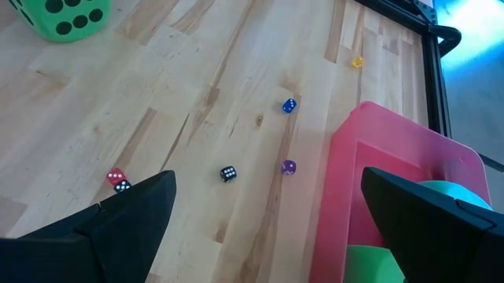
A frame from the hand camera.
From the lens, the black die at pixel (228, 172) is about two hundred seventy-seven millimetres away.
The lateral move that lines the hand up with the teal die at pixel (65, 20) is two hundred fourteen millimetres left.
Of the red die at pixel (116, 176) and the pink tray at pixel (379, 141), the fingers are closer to the red die.
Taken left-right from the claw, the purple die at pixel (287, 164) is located thirty-three millimetres right.
